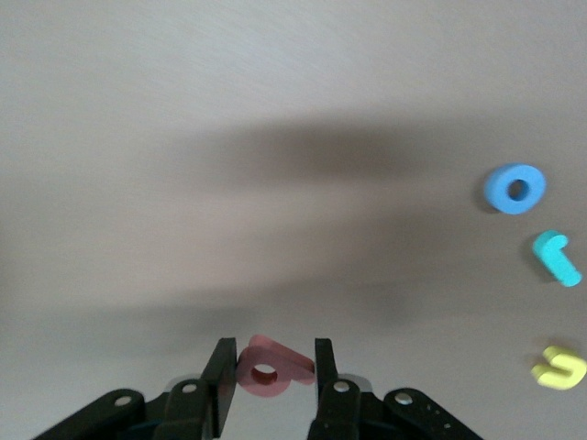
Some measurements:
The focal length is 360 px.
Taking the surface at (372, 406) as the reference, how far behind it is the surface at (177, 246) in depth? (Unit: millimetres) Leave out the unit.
80
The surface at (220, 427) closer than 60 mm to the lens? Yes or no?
no
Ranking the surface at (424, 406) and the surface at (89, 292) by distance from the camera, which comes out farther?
surface at (89, 292)
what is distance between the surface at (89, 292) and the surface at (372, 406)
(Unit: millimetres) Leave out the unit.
172
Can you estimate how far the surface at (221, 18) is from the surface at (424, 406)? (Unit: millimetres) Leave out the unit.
168
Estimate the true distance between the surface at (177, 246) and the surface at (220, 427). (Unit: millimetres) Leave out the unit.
97
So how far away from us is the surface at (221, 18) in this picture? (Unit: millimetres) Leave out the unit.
155
